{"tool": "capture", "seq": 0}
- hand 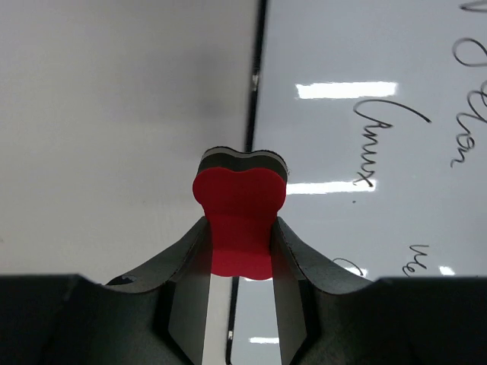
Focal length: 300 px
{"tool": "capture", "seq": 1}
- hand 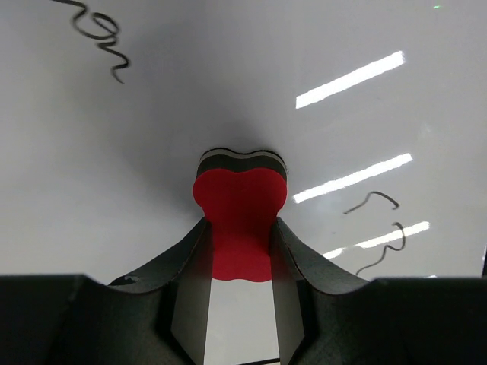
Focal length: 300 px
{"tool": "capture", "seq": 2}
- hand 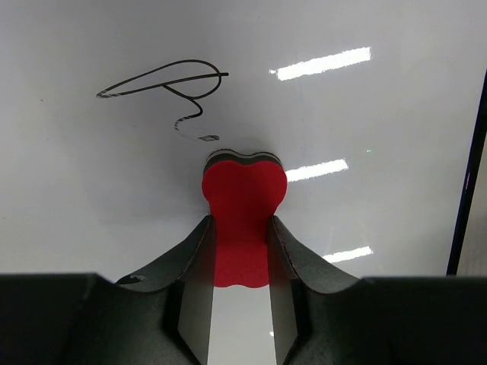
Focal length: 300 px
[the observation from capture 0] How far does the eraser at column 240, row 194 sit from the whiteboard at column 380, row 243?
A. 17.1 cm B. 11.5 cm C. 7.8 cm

A

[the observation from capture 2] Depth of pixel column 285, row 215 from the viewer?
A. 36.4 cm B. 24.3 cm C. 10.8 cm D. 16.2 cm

D

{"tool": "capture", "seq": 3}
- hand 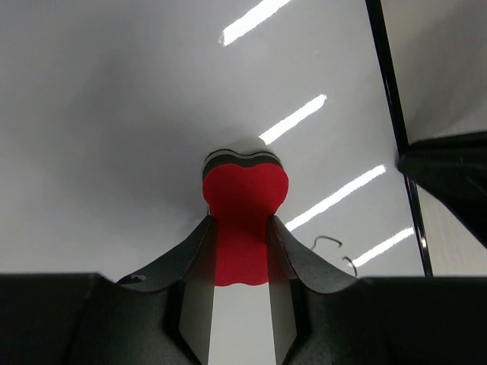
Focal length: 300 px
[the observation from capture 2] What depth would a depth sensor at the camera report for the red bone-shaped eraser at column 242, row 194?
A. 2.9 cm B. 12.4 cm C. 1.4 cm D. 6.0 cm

B

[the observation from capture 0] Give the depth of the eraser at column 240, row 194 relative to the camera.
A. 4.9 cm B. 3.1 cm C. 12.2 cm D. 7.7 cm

C

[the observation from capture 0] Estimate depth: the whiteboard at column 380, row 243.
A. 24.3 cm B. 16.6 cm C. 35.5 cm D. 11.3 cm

A

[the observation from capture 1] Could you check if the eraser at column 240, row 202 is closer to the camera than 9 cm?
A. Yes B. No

B

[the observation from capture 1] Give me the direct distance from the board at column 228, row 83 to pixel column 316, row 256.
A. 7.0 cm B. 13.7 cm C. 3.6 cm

A

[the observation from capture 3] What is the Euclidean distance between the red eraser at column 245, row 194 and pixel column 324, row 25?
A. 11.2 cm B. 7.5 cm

B

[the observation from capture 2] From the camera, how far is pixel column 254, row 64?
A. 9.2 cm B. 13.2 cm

B

